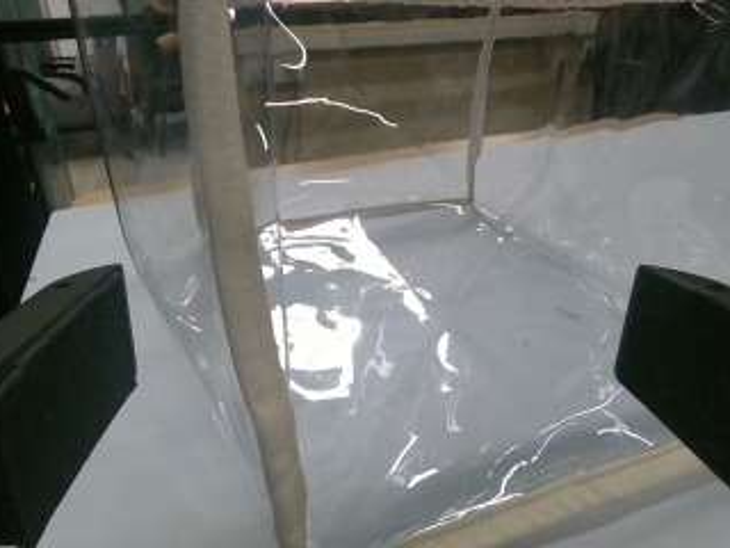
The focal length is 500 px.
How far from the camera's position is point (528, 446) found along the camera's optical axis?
18.9 centimetres

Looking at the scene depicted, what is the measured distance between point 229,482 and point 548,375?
140mm

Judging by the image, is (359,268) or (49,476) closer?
(49,476)

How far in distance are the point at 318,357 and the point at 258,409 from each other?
0.122 m

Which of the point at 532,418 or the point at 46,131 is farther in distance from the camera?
the point at 46,131

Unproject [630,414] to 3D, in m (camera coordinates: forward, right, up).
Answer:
(0.203, 0.104, -0.055)

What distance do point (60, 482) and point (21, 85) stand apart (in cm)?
147.1

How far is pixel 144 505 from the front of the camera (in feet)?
0.554

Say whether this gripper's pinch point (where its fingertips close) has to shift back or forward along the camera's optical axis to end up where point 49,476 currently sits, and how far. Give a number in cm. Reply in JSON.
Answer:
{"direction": "back", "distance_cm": 4.9}

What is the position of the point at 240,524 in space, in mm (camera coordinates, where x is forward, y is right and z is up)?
(164, -42, -85)

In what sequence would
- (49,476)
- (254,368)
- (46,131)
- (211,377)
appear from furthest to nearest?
(46,131), (211,377), (254,368), (49,476)

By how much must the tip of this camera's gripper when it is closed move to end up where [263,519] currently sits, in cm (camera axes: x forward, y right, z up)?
(5.5, -3.5, -8.2)

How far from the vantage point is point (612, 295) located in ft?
0.910

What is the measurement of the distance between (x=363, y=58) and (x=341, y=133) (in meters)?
0.060

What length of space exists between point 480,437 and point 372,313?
0.089m

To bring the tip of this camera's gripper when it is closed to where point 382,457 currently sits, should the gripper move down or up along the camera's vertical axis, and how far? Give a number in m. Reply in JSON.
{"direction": "down", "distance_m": 0.066}

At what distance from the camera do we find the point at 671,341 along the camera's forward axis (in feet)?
0.295

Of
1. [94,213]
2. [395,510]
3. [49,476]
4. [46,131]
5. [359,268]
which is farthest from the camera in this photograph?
[46,131]

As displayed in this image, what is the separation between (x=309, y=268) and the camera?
299 millimetres

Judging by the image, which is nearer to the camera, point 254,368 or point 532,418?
point 254,368

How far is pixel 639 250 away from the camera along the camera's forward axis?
1.074 ft

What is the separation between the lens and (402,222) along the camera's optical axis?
13.98 inches

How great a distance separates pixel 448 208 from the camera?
0.378 meters

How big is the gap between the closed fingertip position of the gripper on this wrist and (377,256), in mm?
201

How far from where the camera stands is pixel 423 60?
400 millimetres

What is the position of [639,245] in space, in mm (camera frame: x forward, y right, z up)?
(331, 175, 18)
